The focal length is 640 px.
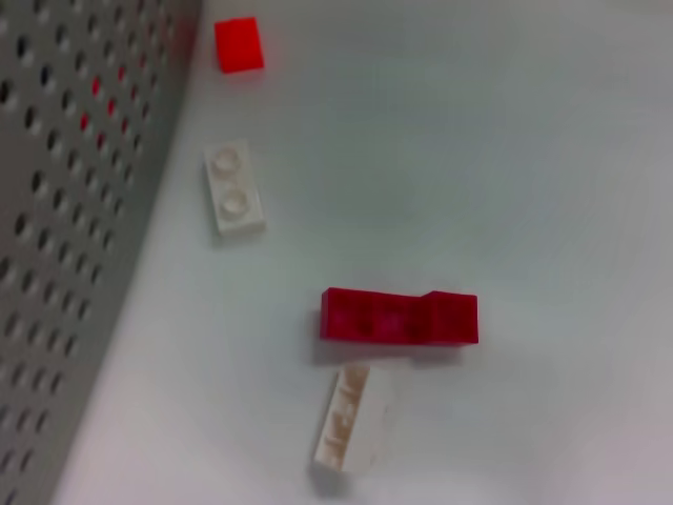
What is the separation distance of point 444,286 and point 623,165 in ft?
0.26

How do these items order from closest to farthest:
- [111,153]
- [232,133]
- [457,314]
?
[111,153]
[457,314]
[232,133]

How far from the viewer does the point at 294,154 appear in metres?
0.23

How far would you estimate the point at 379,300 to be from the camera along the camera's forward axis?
20.6cm

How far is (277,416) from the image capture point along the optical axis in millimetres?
205

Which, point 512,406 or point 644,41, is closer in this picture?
point 512,406

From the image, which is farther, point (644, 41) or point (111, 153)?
point (644, 41)

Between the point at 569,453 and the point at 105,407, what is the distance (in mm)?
146

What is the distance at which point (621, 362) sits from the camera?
0.21 meters

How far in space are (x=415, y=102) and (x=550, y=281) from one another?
0.263 feet

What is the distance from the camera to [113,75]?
0.552 ft

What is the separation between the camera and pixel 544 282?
0.21 m

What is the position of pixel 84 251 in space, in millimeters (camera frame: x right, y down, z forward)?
(-64, -1, 169)

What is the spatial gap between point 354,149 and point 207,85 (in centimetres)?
6.1

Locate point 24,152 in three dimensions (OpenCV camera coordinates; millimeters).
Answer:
(-64, -22, 135)

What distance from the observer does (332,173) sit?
229 millimetres

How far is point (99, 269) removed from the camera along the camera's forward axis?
18.0cm

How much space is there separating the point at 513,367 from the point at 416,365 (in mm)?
31

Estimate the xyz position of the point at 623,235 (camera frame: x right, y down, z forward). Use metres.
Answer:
(0.100, -0.007, 0.220)

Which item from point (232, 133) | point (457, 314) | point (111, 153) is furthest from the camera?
point (232, 133)

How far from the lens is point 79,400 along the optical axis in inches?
7.44

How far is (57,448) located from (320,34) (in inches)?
6.68
